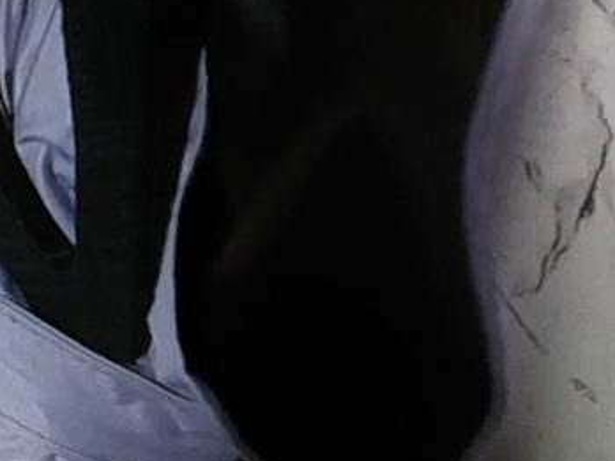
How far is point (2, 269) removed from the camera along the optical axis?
0.256ft

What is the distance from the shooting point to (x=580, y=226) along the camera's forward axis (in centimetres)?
7.8

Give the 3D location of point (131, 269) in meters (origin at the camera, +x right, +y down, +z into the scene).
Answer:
(-0.021, 0.005, 0.070)

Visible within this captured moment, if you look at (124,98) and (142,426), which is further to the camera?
(142,426)

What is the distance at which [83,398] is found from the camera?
83 millimetres

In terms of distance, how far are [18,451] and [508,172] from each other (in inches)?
3.48

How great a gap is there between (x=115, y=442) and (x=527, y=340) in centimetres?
6.4

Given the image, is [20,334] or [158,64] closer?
[158,64]

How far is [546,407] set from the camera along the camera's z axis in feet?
0.260

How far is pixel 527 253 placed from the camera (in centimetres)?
8.3

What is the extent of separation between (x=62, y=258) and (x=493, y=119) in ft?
0.216

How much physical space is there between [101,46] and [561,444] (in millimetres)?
78

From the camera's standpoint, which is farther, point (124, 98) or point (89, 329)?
point (89, 329)

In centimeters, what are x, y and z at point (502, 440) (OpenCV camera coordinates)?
(2.9, 3.2, 8.3)

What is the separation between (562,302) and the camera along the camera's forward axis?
0.079 metres

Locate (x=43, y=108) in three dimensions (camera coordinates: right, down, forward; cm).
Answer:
(-3.5, -1.6, 7.2)

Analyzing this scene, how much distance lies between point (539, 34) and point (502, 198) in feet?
0.084

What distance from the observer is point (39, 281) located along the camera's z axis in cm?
7.5

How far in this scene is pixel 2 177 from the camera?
0.070 metres

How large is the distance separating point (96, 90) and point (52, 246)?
0.085ft

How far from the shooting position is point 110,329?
77 mm
